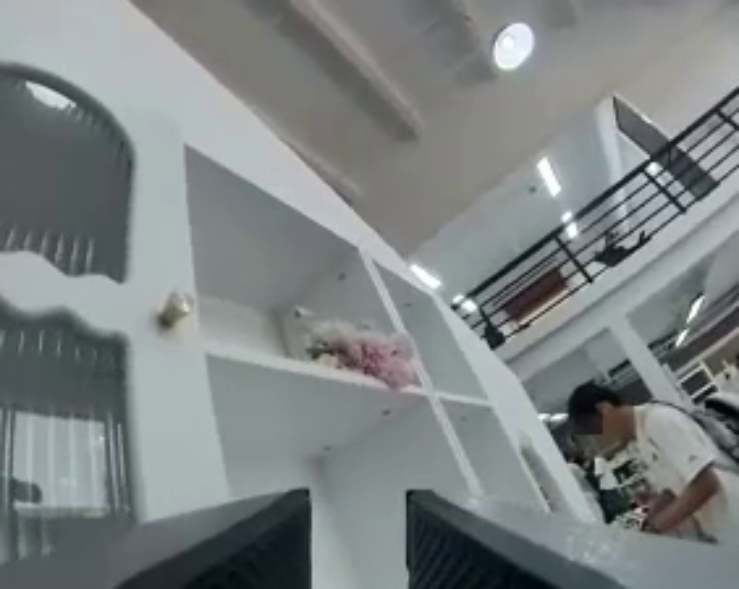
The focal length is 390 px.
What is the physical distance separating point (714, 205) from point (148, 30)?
519.8cm

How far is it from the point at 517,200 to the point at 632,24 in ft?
11.02

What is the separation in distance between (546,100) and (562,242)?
228.1cm

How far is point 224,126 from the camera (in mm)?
1286

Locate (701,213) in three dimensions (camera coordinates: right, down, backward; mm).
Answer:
(3667, -911, -3609)

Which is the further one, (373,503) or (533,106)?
(533,106)

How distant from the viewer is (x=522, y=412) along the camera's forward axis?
2088 millimetres

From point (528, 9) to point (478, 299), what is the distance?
4229 millimetres

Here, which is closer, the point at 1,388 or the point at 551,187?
the point at 1,388

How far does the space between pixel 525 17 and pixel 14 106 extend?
251.86 inches

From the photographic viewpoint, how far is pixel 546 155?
5633mm

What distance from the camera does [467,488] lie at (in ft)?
1.61

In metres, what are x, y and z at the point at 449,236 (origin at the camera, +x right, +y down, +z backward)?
(1.279, -0.926, -6.217)

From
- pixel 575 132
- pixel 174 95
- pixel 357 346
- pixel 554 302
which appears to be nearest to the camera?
pixel 357 346

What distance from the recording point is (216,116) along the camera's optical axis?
1.29 metres

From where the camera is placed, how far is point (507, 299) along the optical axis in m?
5.15

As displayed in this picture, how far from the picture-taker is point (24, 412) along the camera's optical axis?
0.15 meters

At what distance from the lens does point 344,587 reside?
0.49m

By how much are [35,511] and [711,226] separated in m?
5.28

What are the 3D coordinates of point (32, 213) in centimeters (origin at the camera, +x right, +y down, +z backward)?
(-22.5, -5.6, -21.3)

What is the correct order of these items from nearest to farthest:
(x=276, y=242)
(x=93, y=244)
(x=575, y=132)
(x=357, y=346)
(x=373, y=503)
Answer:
(x=93, y=244) < (x=357, y=346) < (x=373, y=503) < (x=276, y=242) < (x=575, y=132)

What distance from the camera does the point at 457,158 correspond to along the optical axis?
5904 mm

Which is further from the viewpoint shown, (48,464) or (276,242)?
(276,242)
